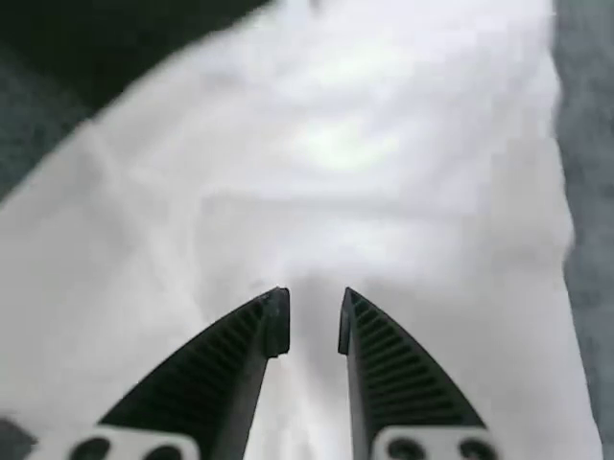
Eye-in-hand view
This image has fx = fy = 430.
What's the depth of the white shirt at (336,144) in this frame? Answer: around 143 mm
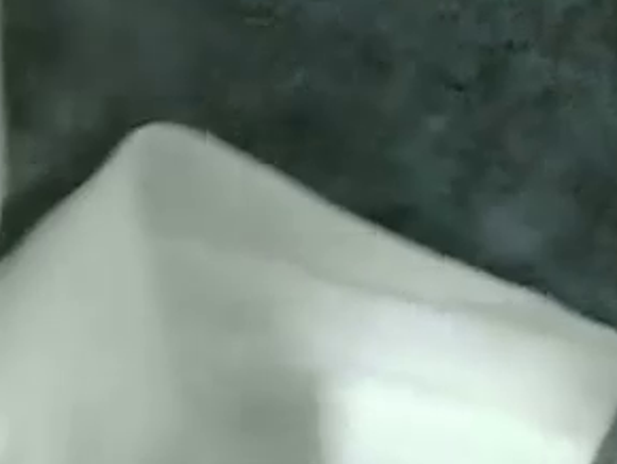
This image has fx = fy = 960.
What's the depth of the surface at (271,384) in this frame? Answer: around 115 mm
